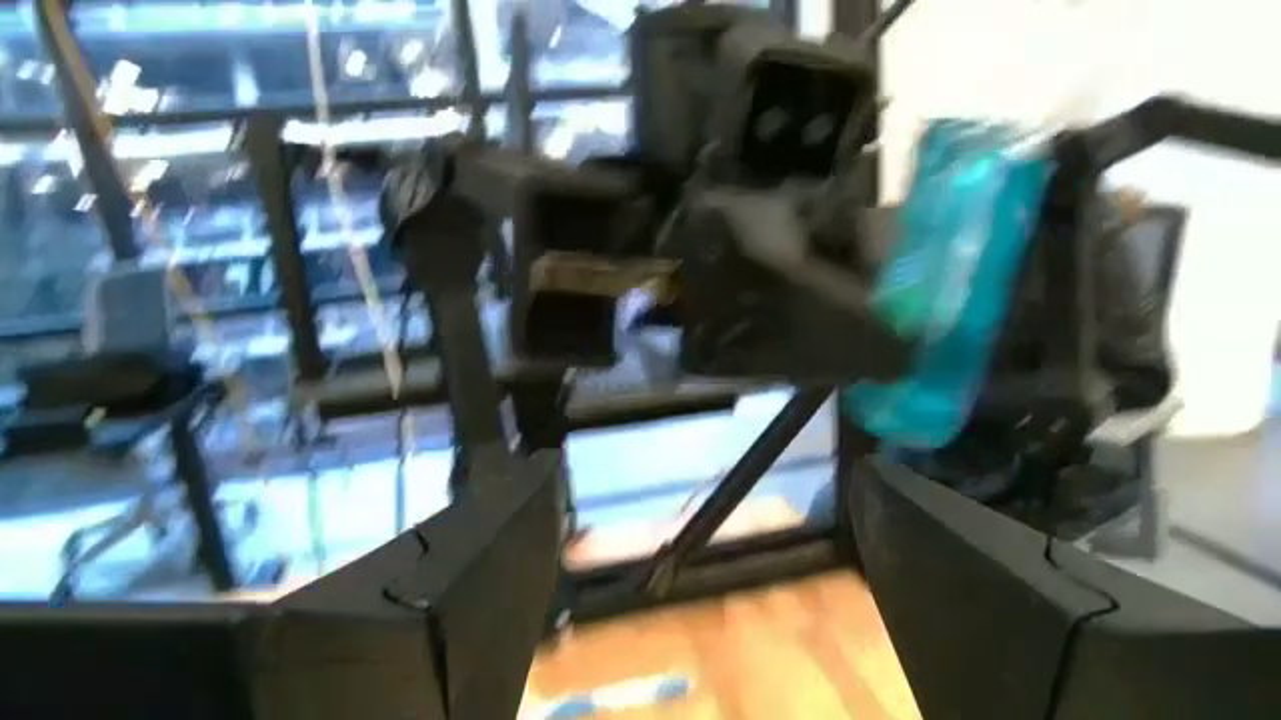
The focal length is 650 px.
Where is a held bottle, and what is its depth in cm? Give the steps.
Location: (951, 281)
Endpoints: (894, 443), (997, 123)
Size in the image = sqrt((997 - 894)^2 + (443 - 123)^2) = 336 px
Physical size ≈ 7.1 cm
Distance = focal length * physical size / size in the image = 650 * 7.1 / 336 = 13.7 cm
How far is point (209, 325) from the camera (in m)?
2.893
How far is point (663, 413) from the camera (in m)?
1.088
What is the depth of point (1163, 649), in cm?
5.0
